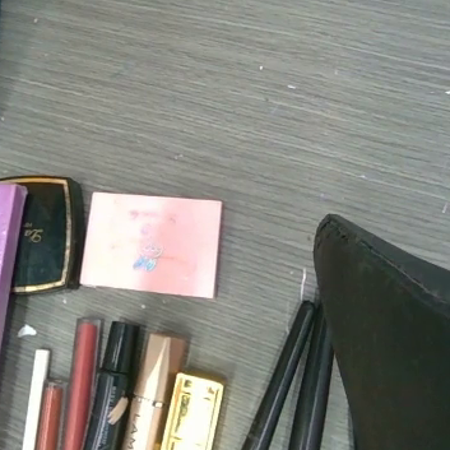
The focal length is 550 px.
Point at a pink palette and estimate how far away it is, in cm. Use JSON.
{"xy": [153, 233], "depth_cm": 29.7}
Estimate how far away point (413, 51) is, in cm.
30.9
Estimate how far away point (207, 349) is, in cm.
28.5
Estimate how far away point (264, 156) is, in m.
0.309
